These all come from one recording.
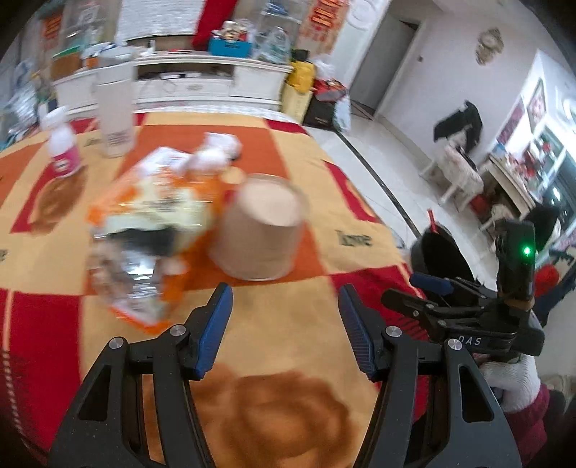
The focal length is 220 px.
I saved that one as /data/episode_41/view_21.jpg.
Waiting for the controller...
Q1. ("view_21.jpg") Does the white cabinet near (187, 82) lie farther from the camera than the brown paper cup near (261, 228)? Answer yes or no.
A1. Yes.

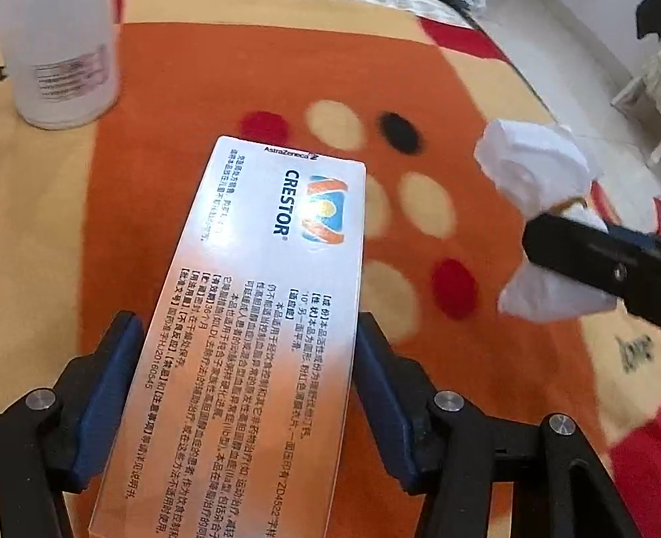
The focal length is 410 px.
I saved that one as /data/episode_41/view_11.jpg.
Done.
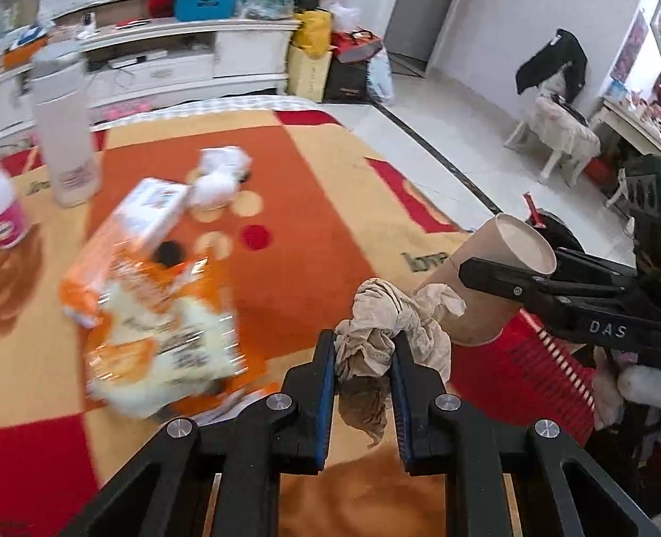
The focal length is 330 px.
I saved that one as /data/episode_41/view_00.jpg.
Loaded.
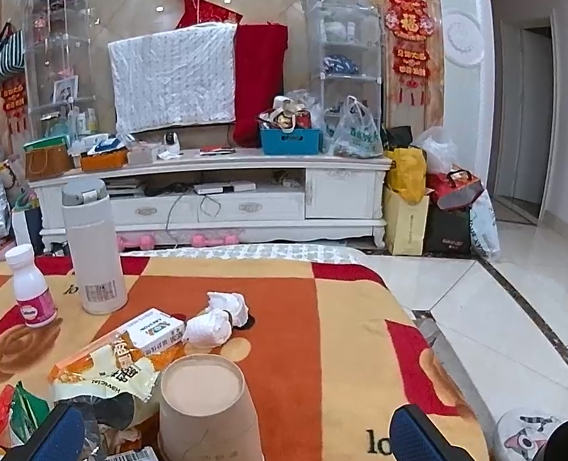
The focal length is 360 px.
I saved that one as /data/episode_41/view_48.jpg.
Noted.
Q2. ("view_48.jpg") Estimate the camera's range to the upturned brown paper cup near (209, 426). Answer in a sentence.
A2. The range from the camera to the upturned brown paper cup near (209, 426) is 18.6 cm.

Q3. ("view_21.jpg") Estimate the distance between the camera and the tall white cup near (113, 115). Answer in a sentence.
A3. Seen from the camera, the tall white cup near (113, 115) lies at a depth of 21.0 cm.

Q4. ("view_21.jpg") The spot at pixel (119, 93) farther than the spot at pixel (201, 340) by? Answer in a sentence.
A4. Behind the spot at pixel (201, 340), at a greater camera distance, sits the spot at pixel (119, 93), by 12.2 cm.

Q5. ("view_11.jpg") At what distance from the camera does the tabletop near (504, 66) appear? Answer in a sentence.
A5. The scene depth at the tabletop near (504, 66) is 33.8 cm.

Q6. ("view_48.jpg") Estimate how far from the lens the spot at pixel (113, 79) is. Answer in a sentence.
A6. From the lens, the spot at pixel (113, 79) is about 196.5 cm away.

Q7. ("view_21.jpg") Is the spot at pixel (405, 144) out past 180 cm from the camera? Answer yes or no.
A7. Yes.

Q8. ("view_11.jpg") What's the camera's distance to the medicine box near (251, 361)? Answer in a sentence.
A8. From where the picture was taken, the medicine box near (251, 361) is about 10.0 cm away.

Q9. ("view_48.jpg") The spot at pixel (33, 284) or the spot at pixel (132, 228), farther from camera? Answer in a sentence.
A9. Out of the spot at pixel (33, 284) and the spot at pixel (132, 228), the one further from the camera is the spot at pixel (132, 228).

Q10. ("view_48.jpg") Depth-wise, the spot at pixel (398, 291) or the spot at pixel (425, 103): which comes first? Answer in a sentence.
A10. In the comparison between the spot at pixel (398, 291) and the spot at pixel (425, 103), the closer to the camera is the spot at pixel (398, 291).

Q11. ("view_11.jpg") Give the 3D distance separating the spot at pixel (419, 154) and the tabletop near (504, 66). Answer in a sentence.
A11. In the real scene, the spot at pixel (419, 154) and the tabletop near (504, 66) are separated by 20.0 cm, point to point.

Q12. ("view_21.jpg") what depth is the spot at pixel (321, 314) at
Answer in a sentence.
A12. The spot at pixel (321, 314) lies at roughly 20.7 cm from the camera.

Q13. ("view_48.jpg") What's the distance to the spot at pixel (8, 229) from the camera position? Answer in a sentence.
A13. The scene depth at the spot at pixel (8, 229) is 185.8 cm.

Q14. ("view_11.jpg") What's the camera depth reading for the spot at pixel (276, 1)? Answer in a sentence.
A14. The spot at pixel (276, 1) sits 28.2 cm from the camera.

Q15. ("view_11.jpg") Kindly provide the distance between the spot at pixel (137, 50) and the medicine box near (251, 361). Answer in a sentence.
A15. A straight line from the spot at pixel (137, 50) to the medicine box near (251, 361) would be 22.3 cm long.

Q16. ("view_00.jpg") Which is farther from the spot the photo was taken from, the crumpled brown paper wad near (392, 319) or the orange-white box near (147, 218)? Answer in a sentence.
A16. In terms of distance to the camera, between the crumpled brown paper wad near (392, 319) and the orange-white box near (147, 218) the larger belongs to the orange-white box.

